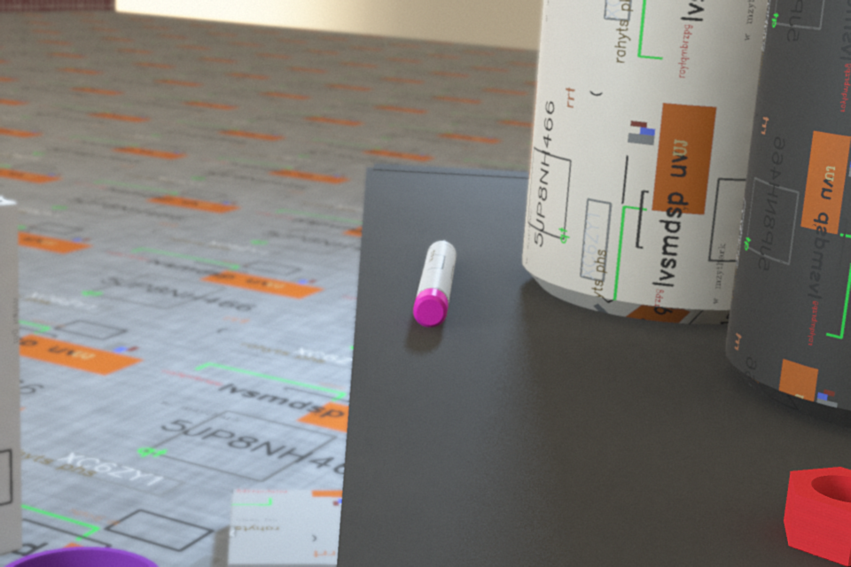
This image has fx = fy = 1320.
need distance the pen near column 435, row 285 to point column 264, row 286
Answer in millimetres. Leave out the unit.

997

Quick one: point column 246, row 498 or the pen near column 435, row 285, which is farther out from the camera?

point column 246, row 498

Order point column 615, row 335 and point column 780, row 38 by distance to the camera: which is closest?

point column 780, row 38

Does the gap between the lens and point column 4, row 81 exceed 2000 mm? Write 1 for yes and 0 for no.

1

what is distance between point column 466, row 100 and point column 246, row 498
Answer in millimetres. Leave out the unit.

2465

